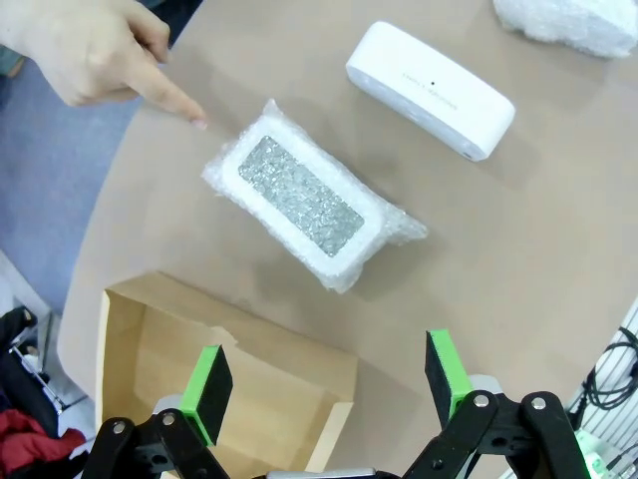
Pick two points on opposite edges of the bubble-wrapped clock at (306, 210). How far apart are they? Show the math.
True span ≈ 7.8 cm
Edges: (281, 240), (345, 167)
Span in the image = √((345 - 281)² + (240 - 167)²) = 97 px
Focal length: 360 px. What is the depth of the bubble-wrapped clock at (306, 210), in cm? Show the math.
Depth = focal length × true span / span in the image = 360 × 7.8 / 97 = 28.9 cm
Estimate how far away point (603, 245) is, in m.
0.30
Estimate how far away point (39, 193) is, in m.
1.46
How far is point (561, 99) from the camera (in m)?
0.29
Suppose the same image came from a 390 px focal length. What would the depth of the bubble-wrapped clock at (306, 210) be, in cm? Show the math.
Depth = focal length × true span / span in the image = 390 × 7.8 / 97 = 31.4 cm
